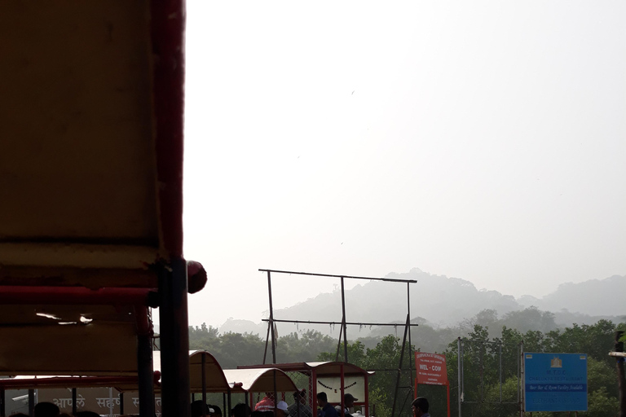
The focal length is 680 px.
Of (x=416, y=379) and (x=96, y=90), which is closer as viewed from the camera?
(x=96, y=90)

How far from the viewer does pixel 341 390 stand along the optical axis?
1289 centimetres

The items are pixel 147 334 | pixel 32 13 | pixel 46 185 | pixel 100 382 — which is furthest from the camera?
pixel 100 382

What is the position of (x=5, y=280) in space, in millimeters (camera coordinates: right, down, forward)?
(-652, 153, 1438)

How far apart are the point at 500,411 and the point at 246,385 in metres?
50.4

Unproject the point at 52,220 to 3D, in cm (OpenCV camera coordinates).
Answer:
(-53, 2, 139)

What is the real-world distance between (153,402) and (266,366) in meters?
11.0

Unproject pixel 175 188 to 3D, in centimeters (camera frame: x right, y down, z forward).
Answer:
(-26, -4, 129)

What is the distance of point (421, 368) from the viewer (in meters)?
18.6

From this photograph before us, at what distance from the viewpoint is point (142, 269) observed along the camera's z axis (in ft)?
4.68

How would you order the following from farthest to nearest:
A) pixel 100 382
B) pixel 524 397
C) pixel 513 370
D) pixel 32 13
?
pixel 513 370, pixel 524 397, pixel 100 382, pixel 32 13

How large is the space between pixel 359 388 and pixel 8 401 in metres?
35.0

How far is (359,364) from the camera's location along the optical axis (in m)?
59.3

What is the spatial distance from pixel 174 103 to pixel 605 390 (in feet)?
202

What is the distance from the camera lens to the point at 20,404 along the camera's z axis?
36.2 meters

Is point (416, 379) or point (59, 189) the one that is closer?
point (59, 189)

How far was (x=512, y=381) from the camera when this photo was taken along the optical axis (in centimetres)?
5912

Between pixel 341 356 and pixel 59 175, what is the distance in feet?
210

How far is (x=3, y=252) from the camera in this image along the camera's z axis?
1413 millimetres

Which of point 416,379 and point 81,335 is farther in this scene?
point 416,379

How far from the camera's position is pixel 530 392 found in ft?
55.8

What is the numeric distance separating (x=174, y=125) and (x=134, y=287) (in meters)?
0.47

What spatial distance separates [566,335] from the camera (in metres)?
66.1
